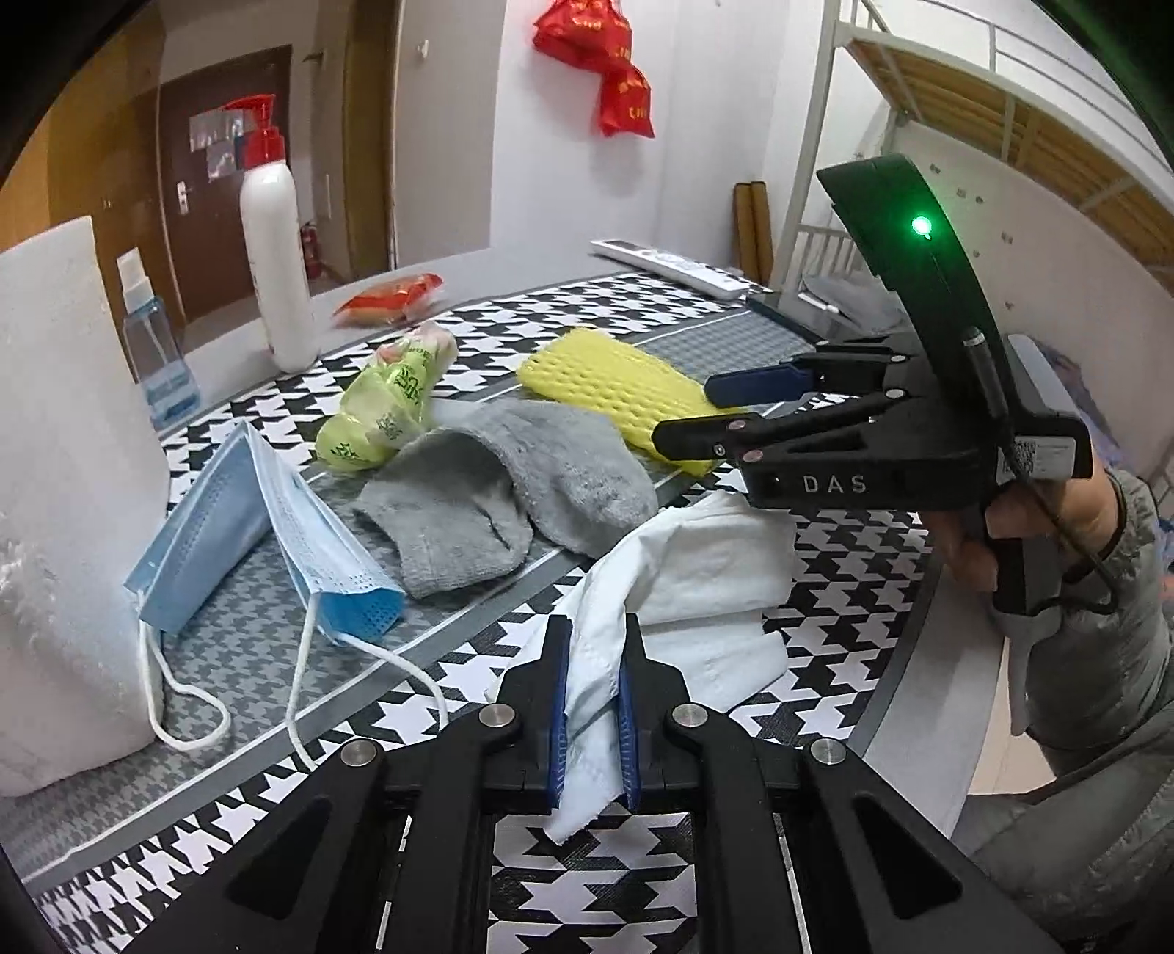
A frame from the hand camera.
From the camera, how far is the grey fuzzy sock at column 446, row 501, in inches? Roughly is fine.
7 inches.
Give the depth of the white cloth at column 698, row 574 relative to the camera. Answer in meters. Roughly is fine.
0.13 meters.
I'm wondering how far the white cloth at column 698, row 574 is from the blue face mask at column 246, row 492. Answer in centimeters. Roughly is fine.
17 centimeters.
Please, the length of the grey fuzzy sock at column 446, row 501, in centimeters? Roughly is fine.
11 centimeters.
